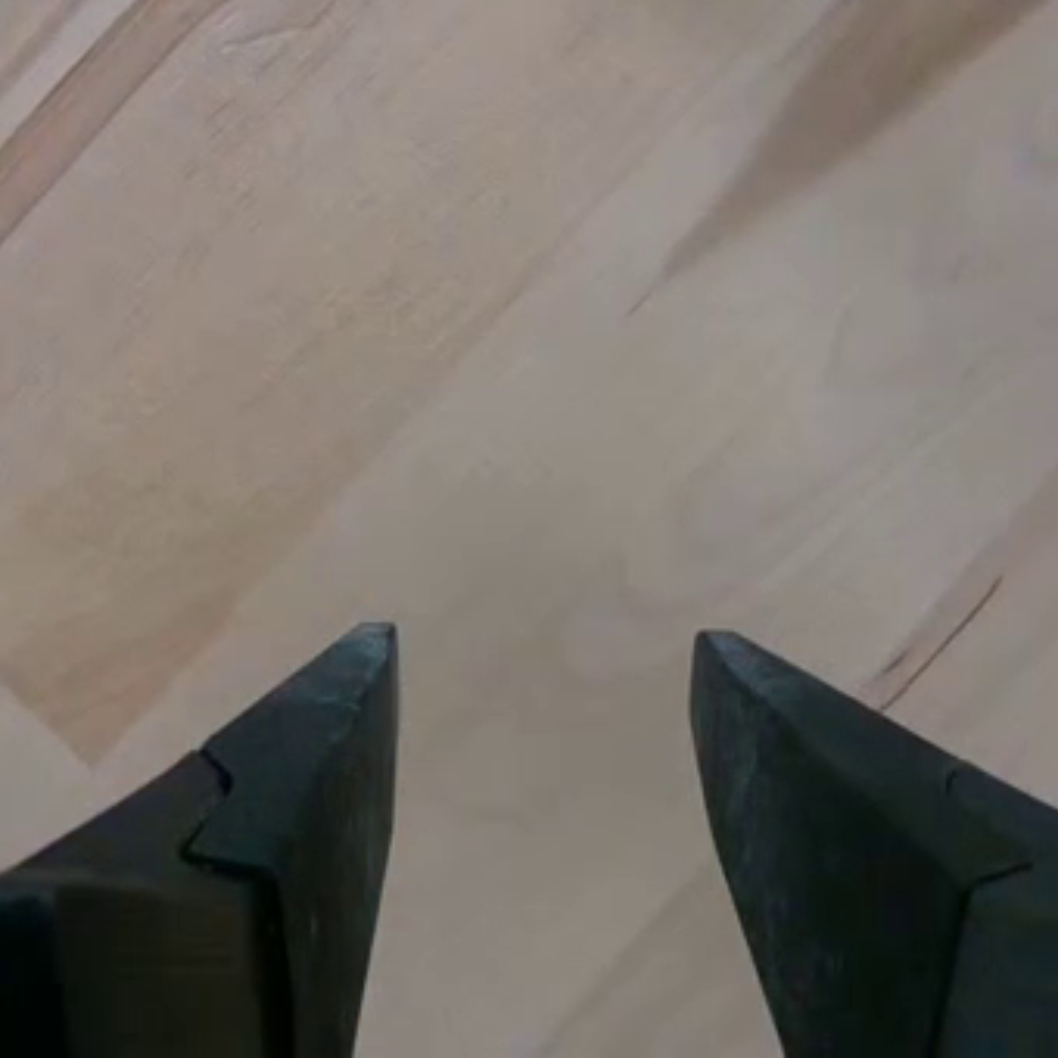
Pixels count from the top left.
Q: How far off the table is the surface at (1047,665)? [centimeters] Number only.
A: 0.0
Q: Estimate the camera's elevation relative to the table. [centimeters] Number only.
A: 17.2
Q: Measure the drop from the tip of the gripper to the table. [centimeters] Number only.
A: 6.1
